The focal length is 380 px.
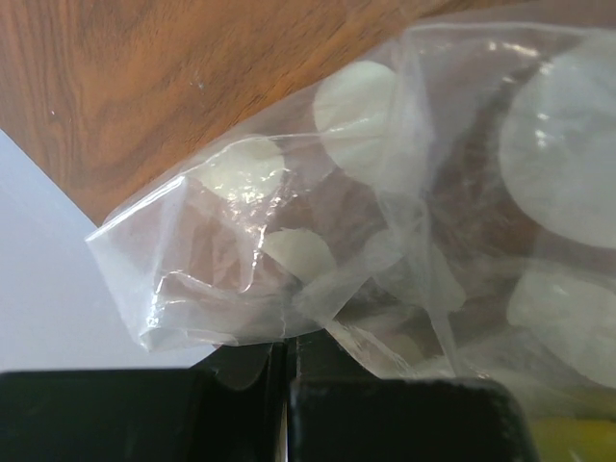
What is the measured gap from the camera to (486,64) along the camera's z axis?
0.057m

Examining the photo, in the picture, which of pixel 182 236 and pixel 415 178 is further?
pixel 182 236

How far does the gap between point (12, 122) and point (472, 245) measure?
10.28 inches

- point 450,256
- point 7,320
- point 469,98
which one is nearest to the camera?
point 469,98

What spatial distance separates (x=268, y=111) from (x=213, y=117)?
0.92 inches

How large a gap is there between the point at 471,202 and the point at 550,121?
0.019 meters

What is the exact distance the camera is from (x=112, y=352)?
0.293 meters

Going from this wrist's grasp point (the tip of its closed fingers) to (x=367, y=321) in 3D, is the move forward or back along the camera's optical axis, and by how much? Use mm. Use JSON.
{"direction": "back", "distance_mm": 37}

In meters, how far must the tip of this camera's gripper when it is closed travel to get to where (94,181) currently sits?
0.137

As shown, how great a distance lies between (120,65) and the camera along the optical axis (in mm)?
118

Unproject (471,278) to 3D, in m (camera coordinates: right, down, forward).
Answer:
(0.034, 0.010, 0.082)

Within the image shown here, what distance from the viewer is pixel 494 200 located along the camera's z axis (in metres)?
0.068

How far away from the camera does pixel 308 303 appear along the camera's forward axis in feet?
0.375

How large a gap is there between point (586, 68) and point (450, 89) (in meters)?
0.018

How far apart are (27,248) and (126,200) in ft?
0.451

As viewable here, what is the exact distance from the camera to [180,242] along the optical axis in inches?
5.28

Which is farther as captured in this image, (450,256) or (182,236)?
(182,236)

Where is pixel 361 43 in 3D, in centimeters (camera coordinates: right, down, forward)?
(0.9, -3.5, 6.9)

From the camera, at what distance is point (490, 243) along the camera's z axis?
0.243ft

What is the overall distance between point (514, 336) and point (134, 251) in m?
0.138

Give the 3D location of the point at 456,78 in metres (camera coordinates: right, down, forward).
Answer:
(0.023, -0.025, 0.060)

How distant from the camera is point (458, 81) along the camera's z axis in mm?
60

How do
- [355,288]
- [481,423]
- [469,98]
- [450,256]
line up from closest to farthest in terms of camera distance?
[481,423] < [469,98] < [450,256] < [355,288]

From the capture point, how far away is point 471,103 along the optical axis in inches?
2.41

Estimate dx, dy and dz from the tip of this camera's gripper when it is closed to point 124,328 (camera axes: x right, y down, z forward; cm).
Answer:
(-14.6, 5.2, 15.4)

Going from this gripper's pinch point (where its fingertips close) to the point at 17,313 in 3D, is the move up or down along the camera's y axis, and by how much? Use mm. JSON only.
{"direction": "down", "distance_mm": 31}
